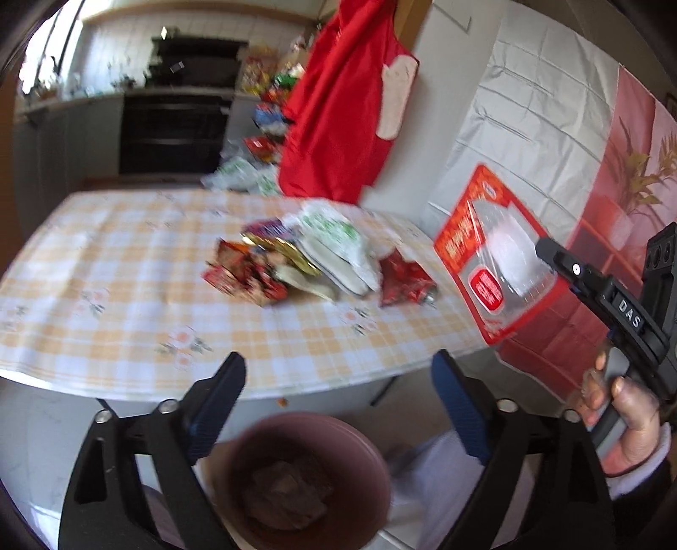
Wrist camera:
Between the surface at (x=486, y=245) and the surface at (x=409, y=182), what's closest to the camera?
the surface at (x=486, y=245)
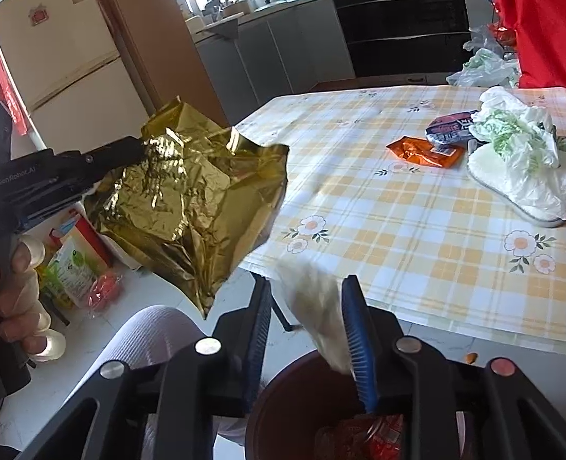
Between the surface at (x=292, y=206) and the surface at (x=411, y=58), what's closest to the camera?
the surface at (x=292, y=206)
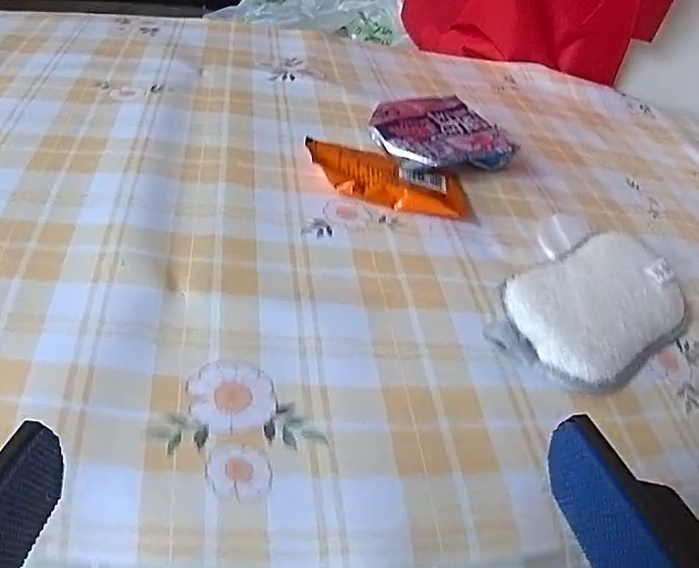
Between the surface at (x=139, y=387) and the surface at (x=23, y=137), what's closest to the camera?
the surface at (x=139, y=387)
